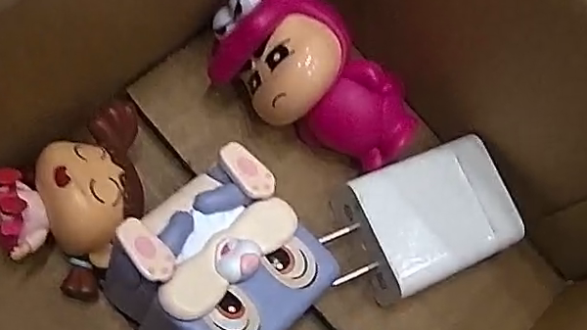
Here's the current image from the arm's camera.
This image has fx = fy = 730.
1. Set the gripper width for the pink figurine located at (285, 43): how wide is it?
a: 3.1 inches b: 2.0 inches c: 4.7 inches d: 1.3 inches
d
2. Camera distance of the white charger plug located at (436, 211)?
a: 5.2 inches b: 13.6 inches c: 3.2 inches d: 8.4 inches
d
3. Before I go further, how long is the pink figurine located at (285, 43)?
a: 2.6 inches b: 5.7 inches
a
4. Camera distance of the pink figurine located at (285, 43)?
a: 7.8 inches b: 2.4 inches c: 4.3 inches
a
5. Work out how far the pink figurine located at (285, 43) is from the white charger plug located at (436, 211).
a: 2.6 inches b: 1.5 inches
a
